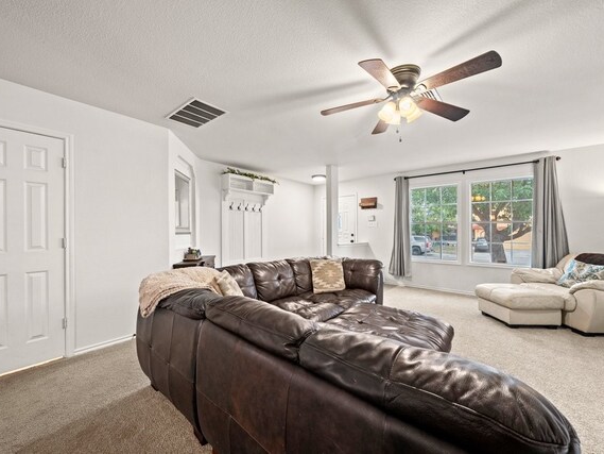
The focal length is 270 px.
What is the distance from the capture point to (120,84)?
2138mm

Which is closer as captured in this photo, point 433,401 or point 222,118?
point 433,401

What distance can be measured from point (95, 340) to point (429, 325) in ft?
9.98

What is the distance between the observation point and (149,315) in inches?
65.6

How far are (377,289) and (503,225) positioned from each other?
3.01 m

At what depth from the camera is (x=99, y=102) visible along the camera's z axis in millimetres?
2446

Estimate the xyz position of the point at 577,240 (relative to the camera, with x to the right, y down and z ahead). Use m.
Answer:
(4.03, 0.20, 4.16)

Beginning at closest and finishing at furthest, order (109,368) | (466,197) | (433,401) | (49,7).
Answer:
1. (433,401)
2. (49,7)
3. (109,368)
4. (466,197)

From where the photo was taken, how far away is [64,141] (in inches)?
94.2

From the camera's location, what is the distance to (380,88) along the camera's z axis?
231 centimetres

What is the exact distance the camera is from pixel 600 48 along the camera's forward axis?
1.85 metres

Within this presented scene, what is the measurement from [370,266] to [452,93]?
1.98 m

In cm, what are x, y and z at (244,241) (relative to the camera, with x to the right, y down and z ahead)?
(-110, 28, 511)

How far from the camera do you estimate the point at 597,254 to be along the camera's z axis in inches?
146

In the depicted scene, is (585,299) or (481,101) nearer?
(481,101)

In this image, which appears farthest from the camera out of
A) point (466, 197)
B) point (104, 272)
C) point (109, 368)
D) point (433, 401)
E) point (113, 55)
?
point (466, 197)

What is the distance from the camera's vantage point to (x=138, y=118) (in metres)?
2.81

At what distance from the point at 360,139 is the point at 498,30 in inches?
78.1

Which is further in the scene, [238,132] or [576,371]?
[238,132]

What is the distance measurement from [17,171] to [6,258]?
72 cm

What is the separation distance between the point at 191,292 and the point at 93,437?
979 mm

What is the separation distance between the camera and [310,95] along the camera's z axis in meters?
2.37

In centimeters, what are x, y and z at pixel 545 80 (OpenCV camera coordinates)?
(190, -115, 222)
